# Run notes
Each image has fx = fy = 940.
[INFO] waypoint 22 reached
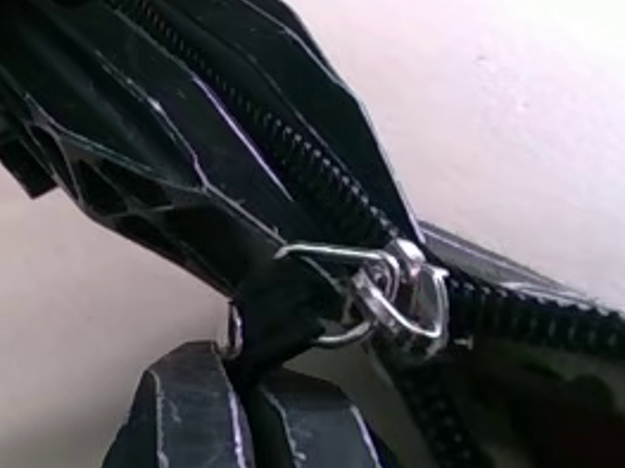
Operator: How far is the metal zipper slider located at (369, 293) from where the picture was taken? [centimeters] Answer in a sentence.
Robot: I'd say 8.9 centimetres.
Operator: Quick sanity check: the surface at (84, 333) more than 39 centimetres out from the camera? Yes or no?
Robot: No
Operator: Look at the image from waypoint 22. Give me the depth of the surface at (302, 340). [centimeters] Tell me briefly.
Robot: Depth: 8.9 centimetres.
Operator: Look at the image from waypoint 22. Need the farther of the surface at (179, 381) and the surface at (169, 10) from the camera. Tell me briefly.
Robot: The surface at (169, 10), I'd say.
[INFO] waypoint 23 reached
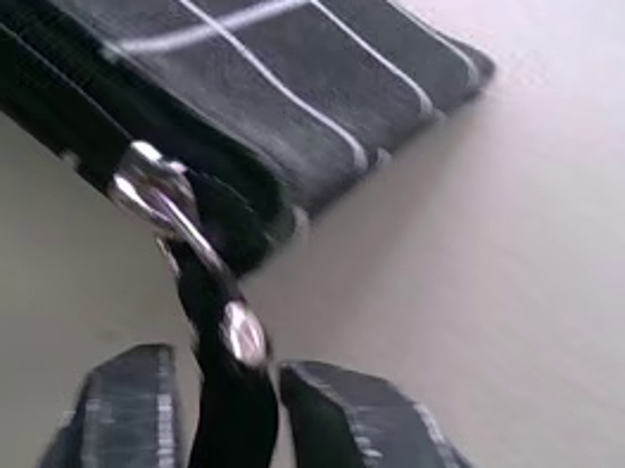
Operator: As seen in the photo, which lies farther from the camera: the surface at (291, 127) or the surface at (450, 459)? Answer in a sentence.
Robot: That would be the surface at (291, 127).
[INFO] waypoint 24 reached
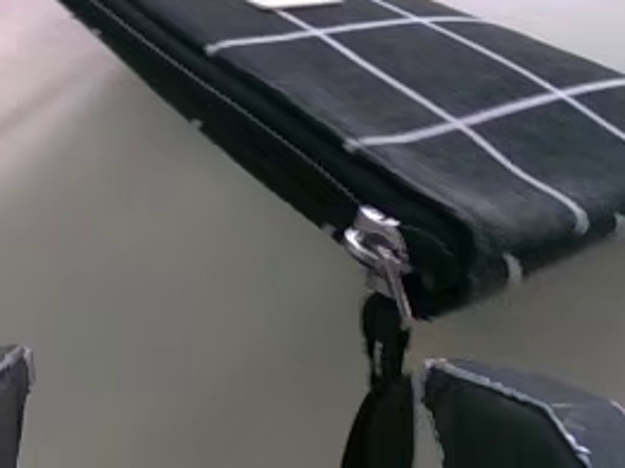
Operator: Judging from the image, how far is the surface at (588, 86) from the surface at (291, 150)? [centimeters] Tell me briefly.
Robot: Best guess: 8.5 centimetres.
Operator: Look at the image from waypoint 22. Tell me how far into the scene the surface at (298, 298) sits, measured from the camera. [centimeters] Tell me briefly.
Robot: 9.1 centimetres or so.
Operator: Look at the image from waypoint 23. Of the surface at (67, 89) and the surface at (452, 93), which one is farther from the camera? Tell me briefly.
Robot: The surface at (452, 93), I'd say.
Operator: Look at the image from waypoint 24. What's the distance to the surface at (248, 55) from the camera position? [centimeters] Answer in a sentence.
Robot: The camera is 16.4 centimetres from the surface at (248, 55).
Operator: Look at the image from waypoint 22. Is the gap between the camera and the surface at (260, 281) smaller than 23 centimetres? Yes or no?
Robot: Yes
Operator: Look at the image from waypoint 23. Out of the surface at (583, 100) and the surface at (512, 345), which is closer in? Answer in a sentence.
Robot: That's the surface at (512, 345).
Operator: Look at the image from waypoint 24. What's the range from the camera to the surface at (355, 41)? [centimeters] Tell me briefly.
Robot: Somewhere near 19.2 centimetres.
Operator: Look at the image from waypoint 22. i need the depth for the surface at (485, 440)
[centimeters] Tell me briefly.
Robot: Depth: 9.3 centimetres.
